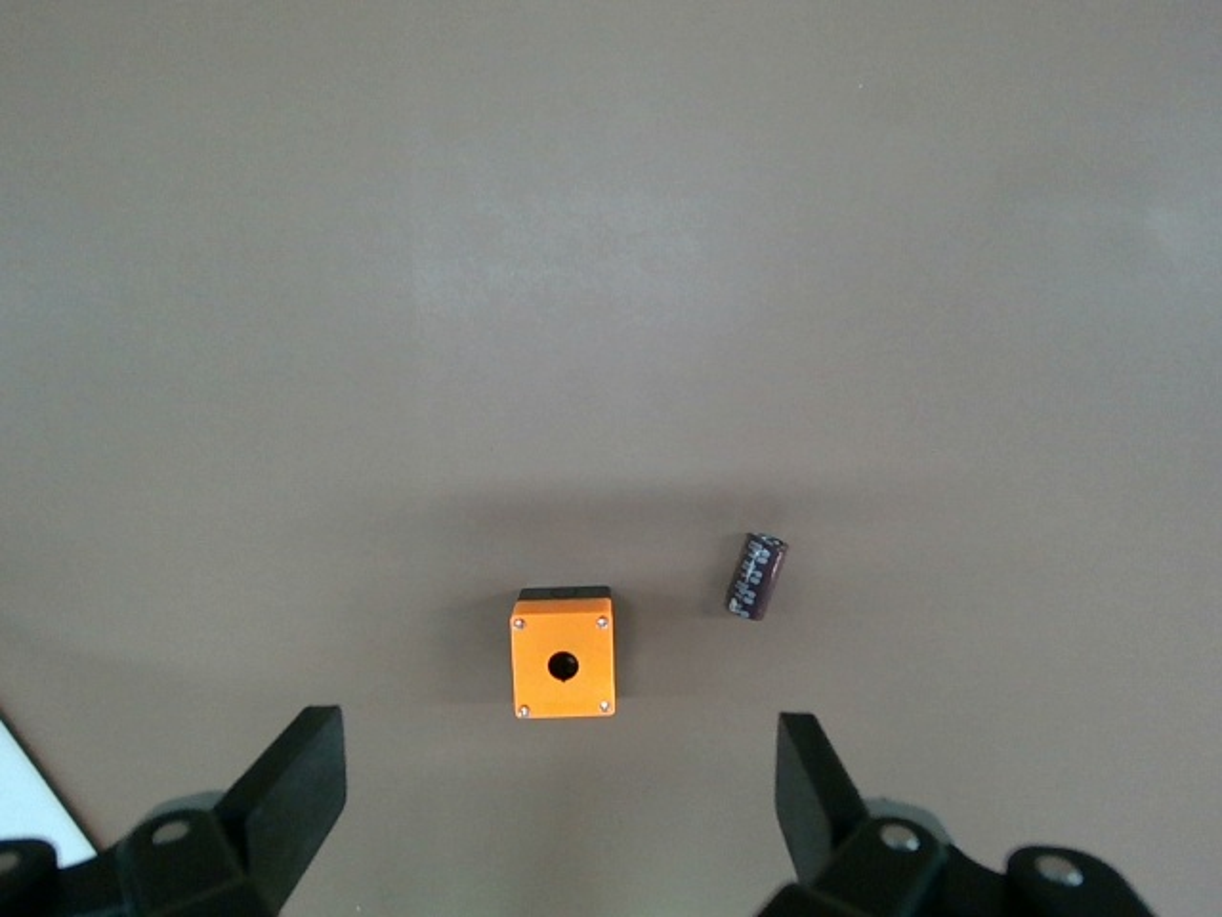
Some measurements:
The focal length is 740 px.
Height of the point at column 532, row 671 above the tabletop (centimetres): 5.9
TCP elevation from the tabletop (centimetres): 40.2
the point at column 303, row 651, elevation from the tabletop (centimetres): 0.0
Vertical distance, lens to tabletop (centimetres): 55.5
